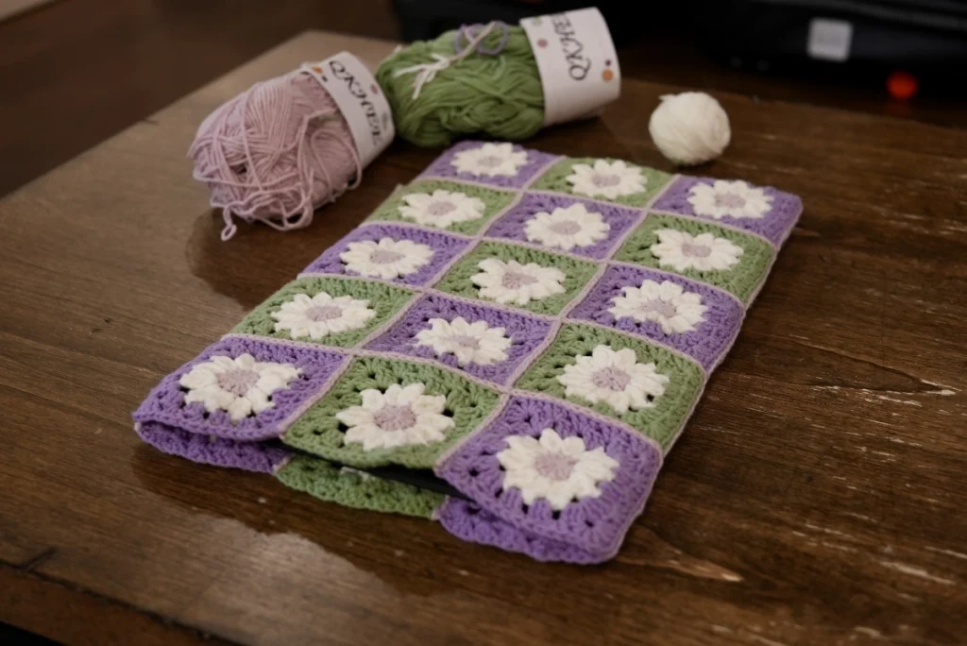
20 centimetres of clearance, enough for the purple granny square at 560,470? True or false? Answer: True
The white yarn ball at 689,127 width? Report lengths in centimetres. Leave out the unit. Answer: 4.8
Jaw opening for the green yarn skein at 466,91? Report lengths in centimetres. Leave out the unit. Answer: 6.2
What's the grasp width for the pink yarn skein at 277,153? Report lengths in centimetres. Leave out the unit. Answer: 8.3
